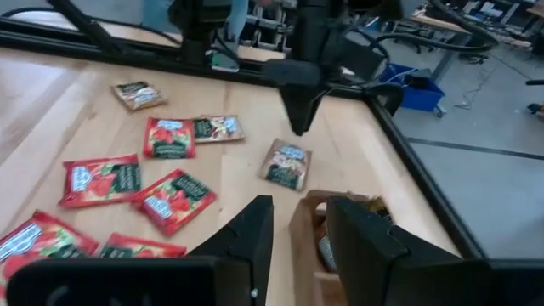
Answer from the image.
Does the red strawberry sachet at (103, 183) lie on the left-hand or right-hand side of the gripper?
left
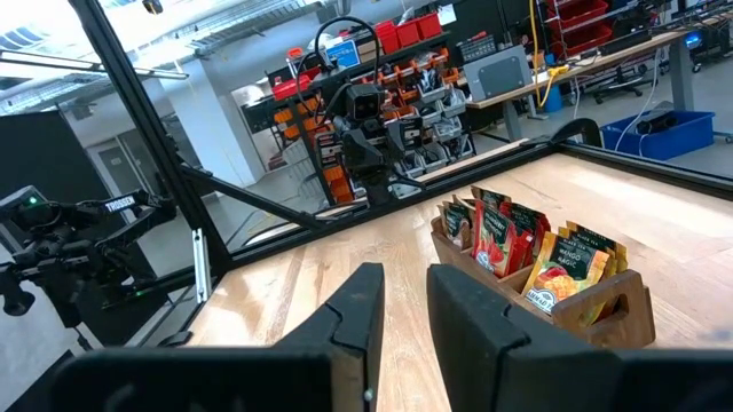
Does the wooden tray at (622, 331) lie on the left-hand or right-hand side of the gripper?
right
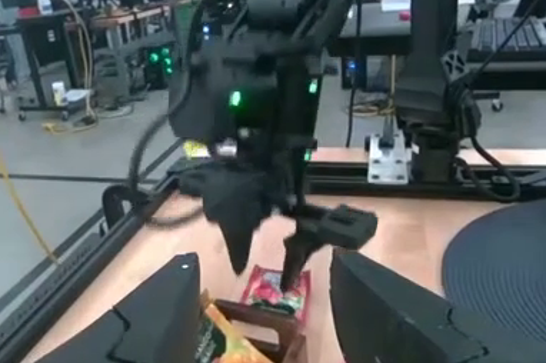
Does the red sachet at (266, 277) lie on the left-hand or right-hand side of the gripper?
right
